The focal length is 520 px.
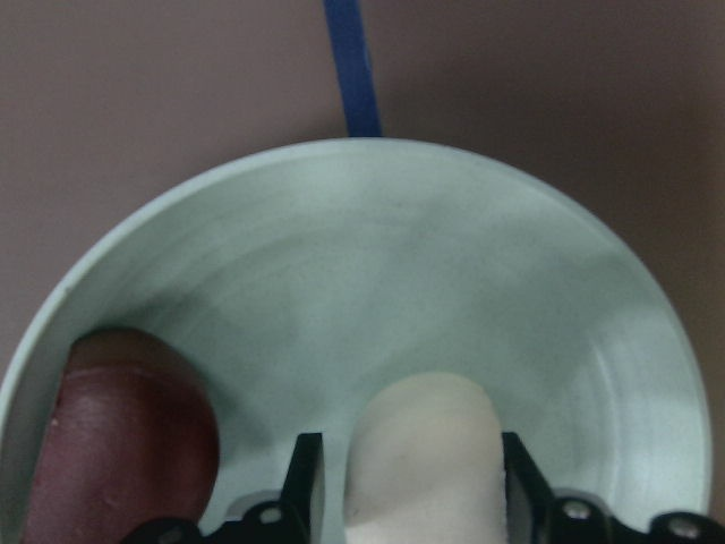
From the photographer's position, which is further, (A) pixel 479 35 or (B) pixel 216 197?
(A) pixel 479 35

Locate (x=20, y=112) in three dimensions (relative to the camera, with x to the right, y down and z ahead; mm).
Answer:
(-96, -44, 145)

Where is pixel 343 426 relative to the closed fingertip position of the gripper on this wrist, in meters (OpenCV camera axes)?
(-0.019, -0.010, 0.002)

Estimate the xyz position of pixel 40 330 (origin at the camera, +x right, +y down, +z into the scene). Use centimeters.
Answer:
(-8.0, 1.5, 12.8)

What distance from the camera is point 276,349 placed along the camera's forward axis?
0.157m

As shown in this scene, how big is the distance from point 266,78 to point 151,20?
0.035 m

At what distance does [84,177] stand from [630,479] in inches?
7.40

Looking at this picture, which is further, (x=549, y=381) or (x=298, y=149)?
(x=549, y=381)

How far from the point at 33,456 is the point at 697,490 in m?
0.186

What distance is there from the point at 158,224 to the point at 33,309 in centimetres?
5.6

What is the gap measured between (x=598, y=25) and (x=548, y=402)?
11.7cm

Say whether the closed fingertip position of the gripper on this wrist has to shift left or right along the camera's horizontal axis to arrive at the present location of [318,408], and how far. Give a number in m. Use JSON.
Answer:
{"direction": "left", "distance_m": 0.027}

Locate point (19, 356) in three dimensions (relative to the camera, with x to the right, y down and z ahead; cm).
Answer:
(-8.6, 2.1, 12.9)

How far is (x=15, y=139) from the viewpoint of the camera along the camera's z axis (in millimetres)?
146

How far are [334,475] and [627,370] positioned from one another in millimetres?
95

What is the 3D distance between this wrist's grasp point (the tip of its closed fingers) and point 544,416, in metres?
0.047

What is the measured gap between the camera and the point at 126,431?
0.387 feet

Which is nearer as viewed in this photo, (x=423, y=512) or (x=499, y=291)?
(x=423, y=512)

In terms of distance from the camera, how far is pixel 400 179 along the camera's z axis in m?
0.139

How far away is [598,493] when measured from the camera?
0.169 metres

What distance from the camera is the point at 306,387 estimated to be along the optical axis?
16.0cm

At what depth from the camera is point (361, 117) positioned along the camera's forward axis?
15.4 cm

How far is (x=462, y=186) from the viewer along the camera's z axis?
13.8cm

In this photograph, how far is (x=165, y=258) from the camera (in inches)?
5.49
